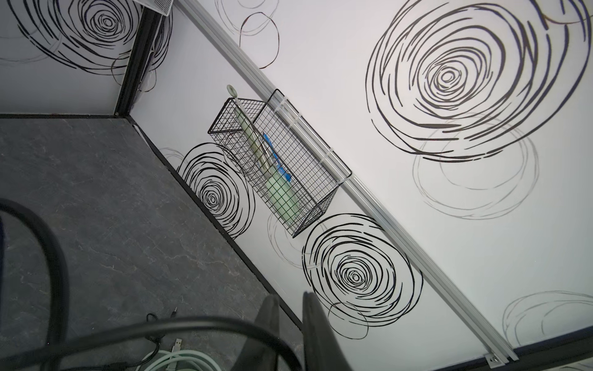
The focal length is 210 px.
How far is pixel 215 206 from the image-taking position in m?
0.72

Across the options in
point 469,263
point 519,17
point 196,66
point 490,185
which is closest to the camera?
point 519,17

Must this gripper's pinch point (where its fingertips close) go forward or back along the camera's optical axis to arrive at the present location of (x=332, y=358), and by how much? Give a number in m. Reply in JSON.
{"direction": "back", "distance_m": 0.036}

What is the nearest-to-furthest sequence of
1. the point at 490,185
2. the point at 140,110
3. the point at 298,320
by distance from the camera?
1. the point at 490,185
2. the point at 298,320
3. the point at 140,110

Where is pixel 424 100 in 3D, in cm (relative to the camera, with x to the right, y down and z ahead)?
(27.2, -15.9, 41.7)

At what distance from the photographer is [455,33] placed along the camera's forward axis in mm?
374

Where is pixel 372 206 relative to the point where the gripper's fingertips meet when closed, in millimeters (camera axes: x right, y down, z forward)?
(191, -2, 386)

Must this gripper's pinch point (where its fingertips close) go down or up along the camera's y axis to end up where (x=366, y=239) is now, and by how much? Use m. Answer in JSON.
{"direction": "down", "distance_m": 0.086}

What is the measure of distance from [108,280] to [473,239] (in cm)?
76.6

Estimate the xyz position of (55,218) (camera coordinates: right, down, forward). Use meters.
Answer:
(-0.482, 0.065, 0.425)

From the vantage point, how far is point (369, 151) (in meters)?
0.48

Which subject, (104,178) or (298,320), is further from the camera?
(298,320)

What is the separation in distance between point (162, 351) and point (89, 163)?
0.47 metres

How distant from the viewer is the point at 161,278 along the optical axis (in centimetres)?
48.3

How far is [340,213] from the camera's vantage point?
557 millimetres

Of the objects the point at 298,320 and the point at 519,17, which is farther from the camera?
the point at 298,320

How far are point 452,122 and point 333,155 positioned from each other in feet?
0.78

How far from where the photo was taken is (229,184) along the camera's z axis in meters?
0.68

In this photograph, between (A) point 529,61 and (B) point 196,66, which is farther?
(B) point 196,66

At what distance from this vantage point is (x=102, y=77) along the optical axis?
624 mm

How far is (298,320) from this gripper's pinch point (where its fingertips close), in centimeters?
67.7

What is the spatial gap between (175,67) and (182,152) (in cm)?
25.0

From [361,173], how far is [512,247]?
1.067 feet

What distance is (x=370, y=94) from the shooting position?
1.488 feet

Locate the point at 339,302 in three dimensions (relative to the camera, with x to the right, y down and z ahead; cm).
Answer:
(14.8, 33.1, 62.2)

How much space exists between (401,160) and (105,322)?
0.66 metres

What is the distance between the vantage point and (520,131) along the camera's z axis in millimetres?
374
